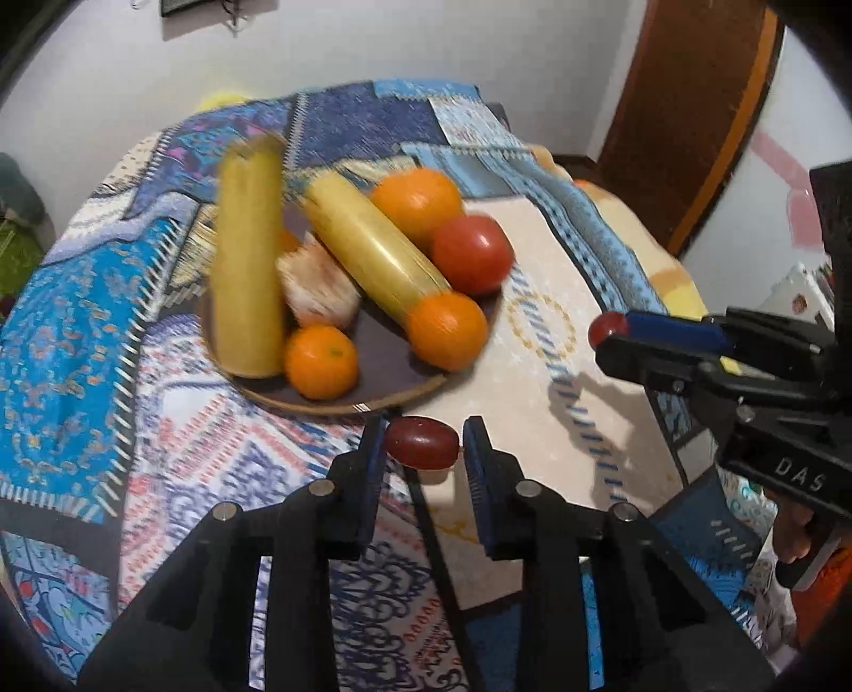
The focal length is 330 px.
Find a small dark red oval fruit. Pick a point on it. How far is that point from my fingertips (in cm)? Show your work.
Where the fingertips would meet: pixel (426, 428), depth ≈ 13.1 cm
Small dark red oval fruit: pixel (422, 443), depth ≈ 11.4 cm
Ahead = object depth - fingertip depth = 11.4 - 13.1 = -1.7 cm
Right of the fingertips ≈ -0.1 cm
Down from the fingertips ≈ 0.1 cm
Straight-line distance = √(ahead² + right² + down²) = √((-1.7)² + (-0.1)² + 0.1²) = 1.7 cm
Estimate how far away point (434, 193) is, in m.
0.191
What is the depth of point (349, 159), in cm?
32.2
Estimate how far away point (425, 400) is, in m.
0.168
